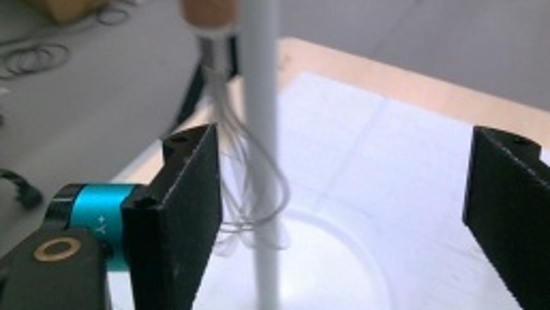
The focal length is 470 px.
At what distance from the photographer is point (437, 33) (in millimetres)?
1958

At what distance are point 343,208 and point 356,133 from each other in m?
0.12

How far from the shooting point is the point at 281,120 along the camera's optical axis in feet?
1.93

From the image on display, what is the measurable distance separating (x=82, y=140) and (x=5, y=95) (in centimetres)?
41.7

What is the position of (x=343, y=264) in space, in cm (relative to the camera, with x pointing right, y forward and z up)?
(6.3, 42.7, -10.0)

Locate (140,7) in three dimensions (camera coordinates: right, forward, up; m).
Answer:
(-0.616, 2.143, 0.680)

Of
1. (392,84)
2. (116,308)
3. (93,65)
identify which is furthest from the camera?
(93,65)

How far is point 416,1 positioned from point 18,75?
1.74 m

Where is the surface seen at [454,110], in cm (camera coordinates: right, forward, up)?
(24.4, 61.4, 6.1)

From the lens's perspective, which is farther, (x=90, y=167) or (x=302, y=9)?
(x=302, y=9)

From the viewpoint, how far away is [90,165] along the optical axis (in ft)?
4.76

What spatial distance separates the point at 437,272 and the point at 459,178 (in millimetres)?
129

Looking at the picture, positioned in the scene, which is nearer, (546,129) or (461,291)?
(461,291)

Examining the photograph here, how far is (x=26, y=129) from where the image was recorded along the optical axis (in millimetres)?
1566

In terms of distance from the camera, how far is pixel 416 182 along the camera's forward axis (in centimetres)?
50.7

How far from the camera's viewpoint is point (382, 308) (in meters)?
0.40

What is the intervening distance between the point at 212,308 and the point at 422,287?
0.19 meters

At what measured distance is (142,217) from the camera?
7.3 centimetres

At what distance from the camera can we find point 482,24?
2002 millimetres

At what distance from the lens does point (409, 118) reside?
0.58 m

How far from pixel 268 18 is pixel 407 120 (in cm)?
41.9

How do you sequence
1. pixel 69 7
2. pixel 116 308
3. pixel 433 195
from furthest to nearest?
pixel 69 7 → pixel 433 195 → pixel 116 308

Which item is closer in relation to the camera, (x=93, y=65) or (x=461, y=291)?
(x=461, y=291)
